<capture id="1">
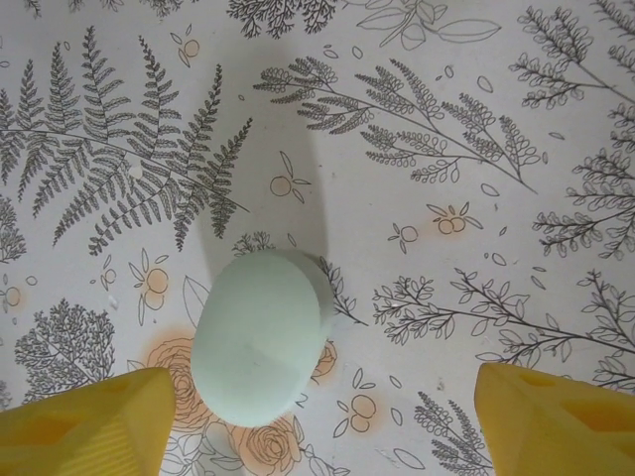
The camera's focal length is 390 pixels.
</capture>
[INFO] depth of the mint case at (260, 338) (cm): 11.5
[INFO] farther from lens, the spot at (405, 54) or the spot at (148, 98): spot at (148, 98)
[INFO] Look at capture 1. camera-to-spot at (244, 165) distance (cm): 15.6
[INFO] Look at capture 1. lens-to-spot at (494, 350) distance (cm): 12.9
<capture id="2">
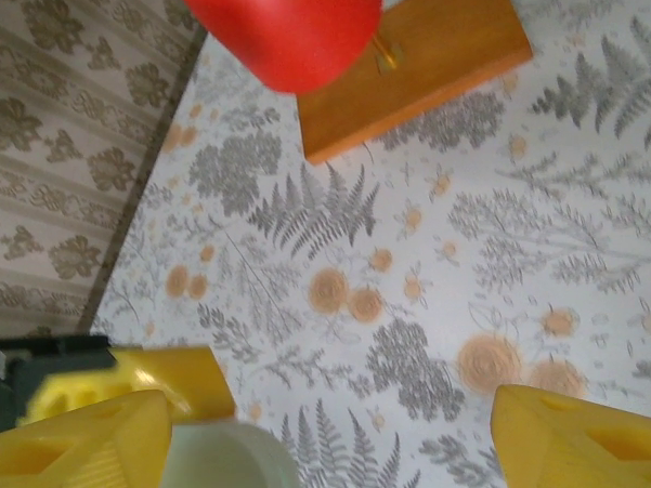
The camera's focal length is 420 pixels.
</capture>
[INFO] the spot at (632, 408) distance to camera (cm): 23.9
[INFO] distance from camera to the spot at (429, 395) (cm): 30.4
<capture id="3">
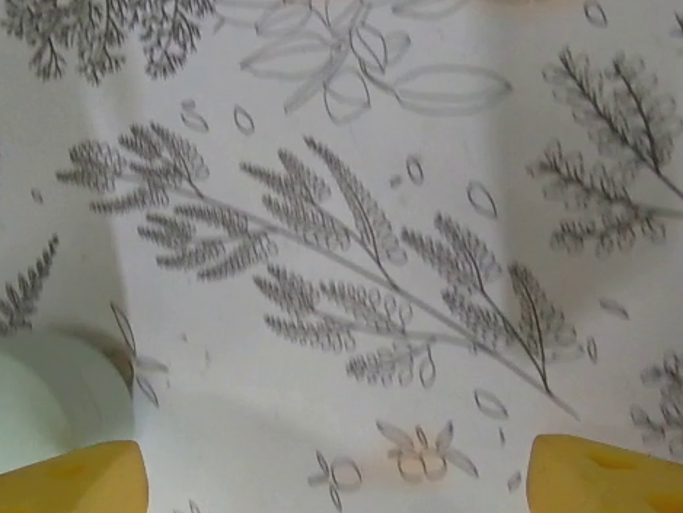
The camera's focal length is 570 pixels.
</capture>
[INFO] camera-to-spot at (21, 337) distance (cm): 11.5
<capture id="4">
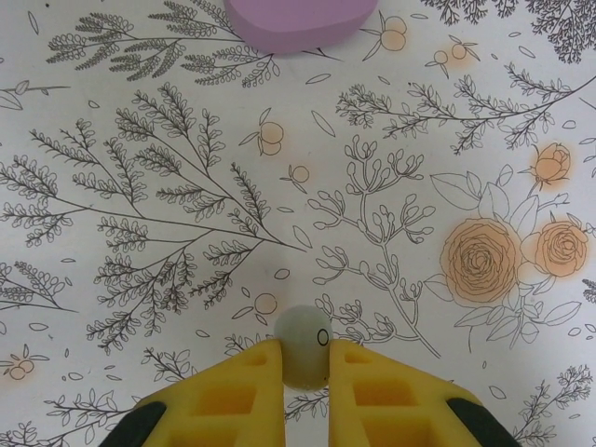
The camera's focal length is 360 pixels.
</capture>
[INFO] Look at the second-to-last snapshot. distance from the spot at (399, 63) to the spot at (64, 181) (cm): 7.3
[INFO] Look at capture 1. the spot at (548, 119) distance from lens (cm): 12.8
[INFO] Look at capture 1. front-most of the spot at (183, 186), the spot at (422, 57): spot at (422, 57)
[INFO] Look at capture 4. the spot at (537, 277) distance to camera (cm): 16.6
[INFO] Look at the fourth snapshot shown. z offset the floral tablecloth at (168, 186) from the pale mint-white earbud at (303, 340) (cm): 5.5
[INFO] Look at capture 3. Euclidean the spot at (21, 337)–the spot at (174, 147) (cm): 5.0
